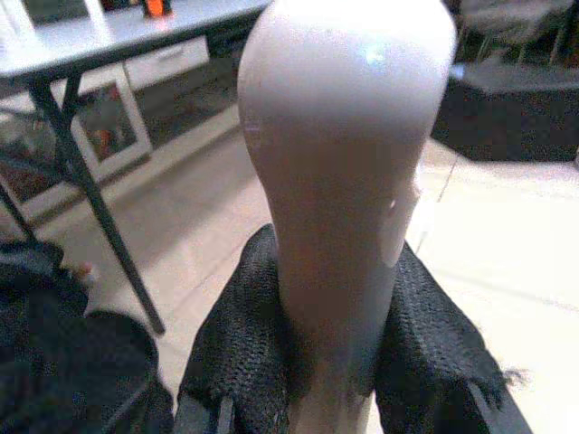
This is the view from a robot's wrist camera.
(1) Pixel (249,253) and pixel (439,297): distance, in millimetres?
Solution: I'd say 39 mm.
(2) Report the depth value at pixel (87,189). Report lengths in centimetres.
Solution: Looks like 68.6 cm.
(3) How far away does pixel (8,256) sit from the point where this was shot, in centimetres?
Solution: That's 89.5 cm.
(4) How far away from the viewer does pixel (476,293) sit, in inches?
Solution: The depth is 36.0 in.
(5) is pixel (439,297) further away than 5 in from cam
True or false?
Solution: false
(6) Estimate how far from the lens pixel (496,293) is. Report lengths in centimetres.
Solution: That's 90.8 cm.
